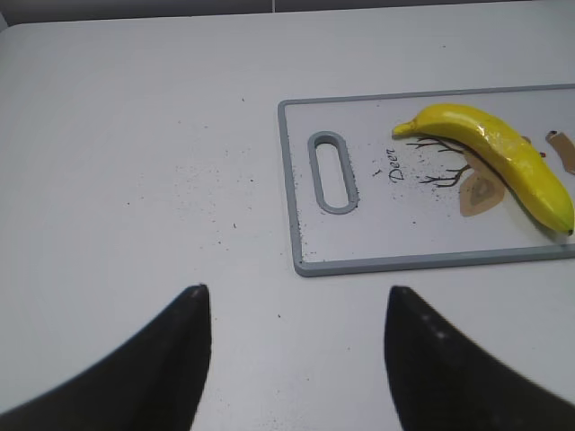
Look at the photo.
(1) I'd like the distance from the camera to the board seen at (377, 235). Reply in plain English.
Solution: Seen from the camera, the board seen at (377, 235) lies at a depth of 39.3 centimetres.
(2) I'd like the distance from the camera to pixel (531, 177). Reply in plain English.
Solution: Seen from the camera, pixel (531, 177) lies at a depth of 39.9 centimetres.
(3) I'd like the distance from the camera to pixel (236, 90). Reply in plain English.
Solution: Seen from the camera, pixel (236, 90) lies at a depth of 52.9 centimetres.
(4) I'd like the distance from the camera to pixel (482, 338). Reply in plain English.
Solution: Seen from the camera, pixel (482, 338) lies at a depth of 34.2 centimetres.
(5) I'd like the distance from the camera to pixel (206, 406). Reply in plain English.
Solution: Seen from the camera, pixel (206, 406) lies at a depth of 31.2 centimetres.
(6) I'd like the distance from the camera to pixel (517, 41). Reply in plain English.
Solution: Seen from the camera, pixel (517, 41) lies at a depth of 59.2 centimetres.
